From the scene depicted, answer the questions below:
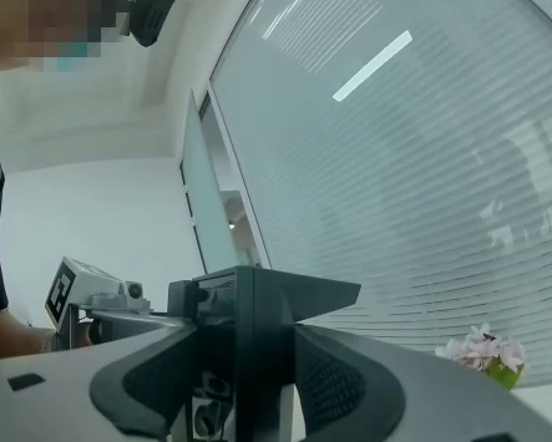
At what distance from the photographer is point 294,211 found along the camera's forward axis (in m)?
0.675

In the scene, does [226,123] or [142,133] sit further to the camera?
[142,133]

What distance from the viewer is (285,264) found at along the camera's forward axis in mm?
746

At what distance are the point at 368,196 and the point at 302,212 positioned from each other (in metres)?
0.232

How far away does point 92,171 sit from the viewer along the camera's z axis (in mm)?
1198

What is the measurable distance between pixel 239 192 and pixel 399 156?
67.8 centimetres

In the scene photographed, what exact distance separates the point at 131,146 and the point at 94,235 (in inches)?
39.60

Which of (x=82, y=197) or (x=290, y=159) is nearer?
(x=290, y=159)

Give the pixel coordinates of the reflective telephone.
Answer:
(211, 437)

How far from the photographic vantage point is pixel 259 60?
0.666 meters

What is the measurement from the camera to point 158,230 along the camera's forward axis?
4.626 ft

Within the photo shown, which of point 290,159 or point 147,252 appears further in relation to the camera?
point 147,252

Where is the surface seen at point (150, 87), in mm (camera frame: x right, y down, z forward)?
(-1398, -1606, 1645)

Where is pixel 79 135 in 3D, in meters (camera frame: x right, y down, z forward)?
(-1.949, -0.934, 1.203)

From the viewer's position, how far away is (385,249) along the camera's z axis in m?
0.456

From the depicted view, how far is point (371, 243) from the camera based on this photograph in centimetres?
48.3

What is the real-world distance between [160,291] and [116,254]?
0.472 metres

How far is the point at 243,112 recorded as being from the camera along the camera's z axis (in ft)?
2.655
